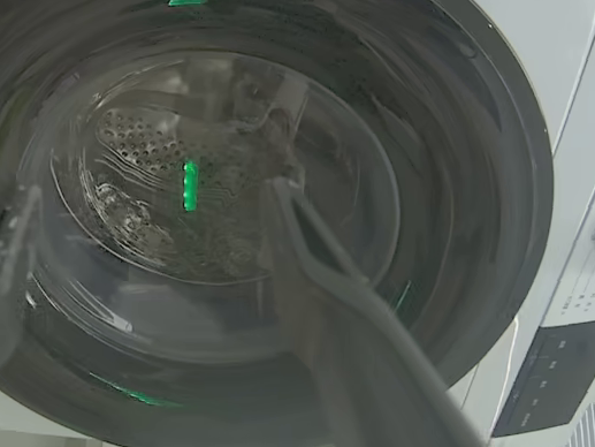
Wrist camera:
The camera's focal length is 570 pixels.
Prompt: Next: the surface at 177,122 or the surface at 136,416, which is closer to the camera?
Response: the surface at 177,122

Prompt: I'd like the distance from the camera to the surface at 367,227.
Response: 48.6cm

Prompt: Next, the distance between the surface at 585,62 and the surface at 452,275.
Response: 17.6cm

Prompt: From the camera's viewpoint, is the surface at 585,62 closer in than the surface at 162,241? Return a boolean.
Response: true

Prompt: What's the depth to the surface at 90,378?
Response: 53.5cm

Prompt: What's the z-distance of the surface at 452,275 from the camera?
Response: 47.4cm

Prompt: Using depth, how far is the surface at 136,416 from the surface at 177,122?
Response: 29.2cm

